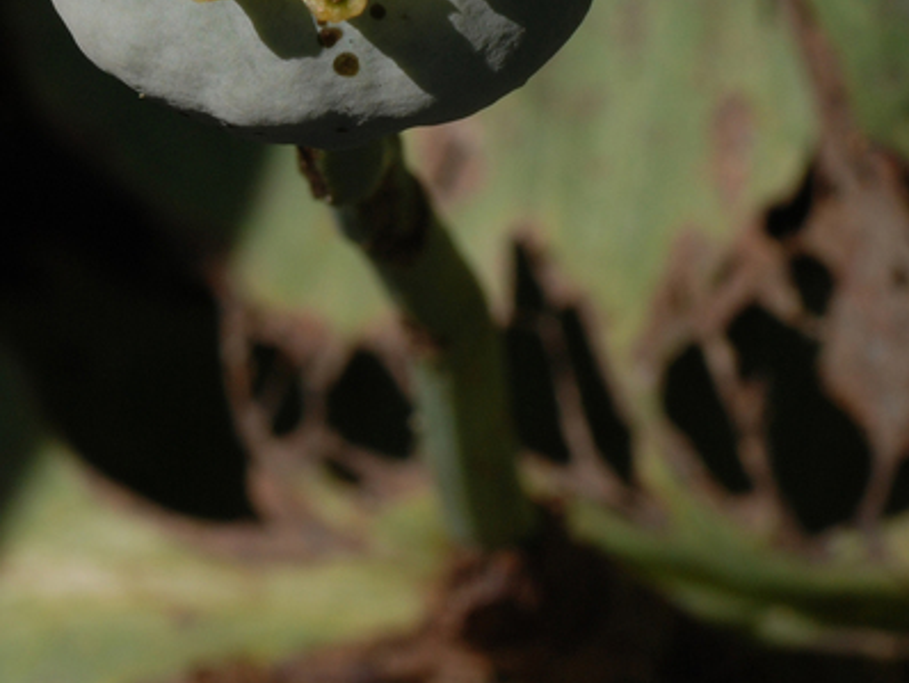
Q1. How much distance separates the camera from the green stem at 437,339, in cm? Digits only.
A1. 22.6

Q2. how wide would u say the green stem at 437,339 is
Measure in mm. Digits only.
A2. 7

